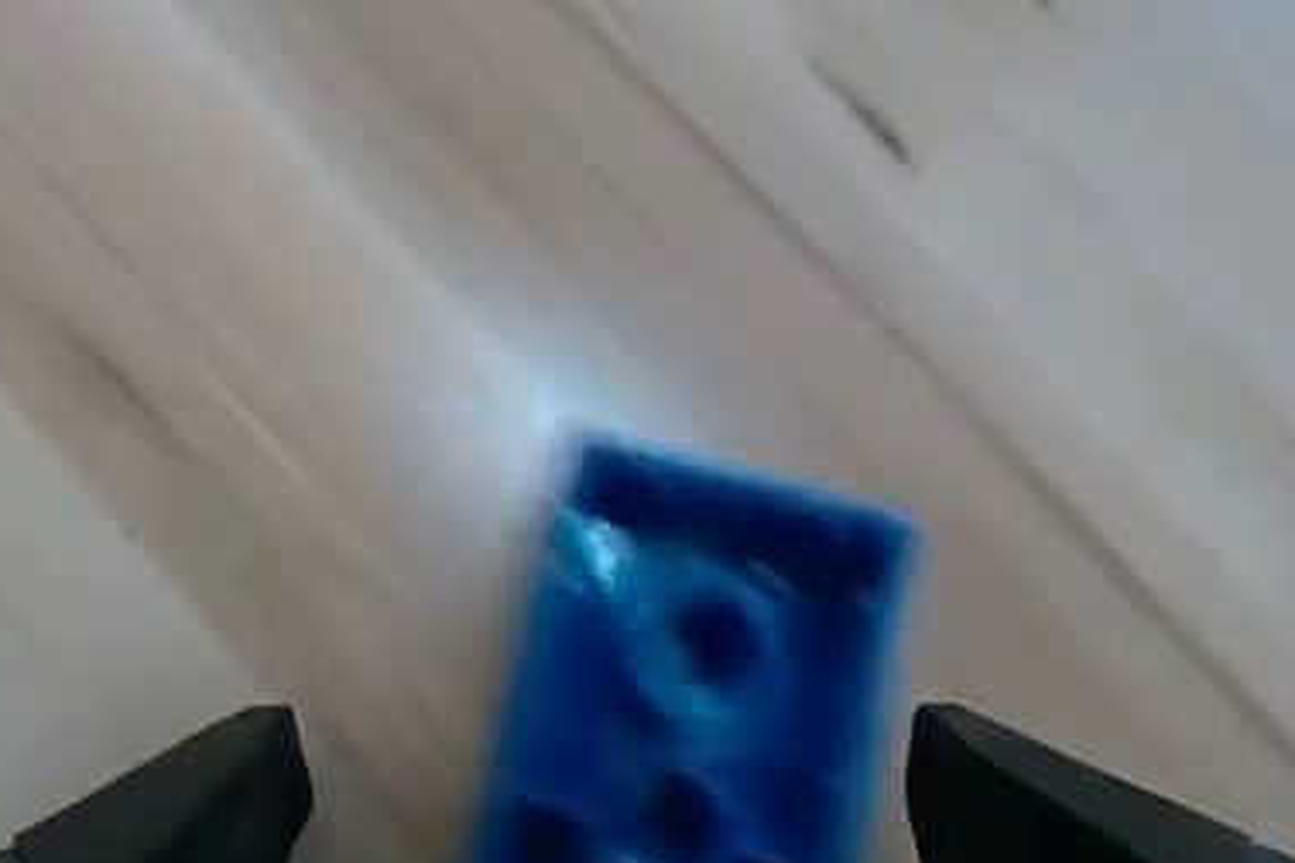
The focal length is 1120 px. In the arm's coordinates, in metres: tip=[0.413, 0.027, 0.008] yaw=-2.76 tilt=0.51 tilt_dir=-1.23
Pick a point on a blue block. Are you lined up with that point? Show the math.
Blue block: at (690, 744)
Going straight down, the gripper lands at: (587, 755)
Offset right in the picture ≈ 0.011 m
Offset up in the picture ≈ 0.001 m
Picture right, in the arm's axes = (cos(yaw), sin(yaw)) = (cos(-2.76), sin(-2.76)) = (-0.928, -0.372)
Picture up, in the arm's axes = (-sin(yaw), cos(yaw)) = (0.372, -0.928)
Move = offset right × picture right + offset up × picture up = 0.011 × (-0.928, -0.372) + 0.001 × (0.372, -0.928) = (-0.010, -0.005) m
Goal = tip + move = (0.413, 0.027) + (-0.010, -0.005) = (0.403, 0.022) m
Length of the move = √((-0.010)² + (-0.005)²) = 0.011 m
Lined up (within 0.02 m)? 0.011 < 0.02, so yes
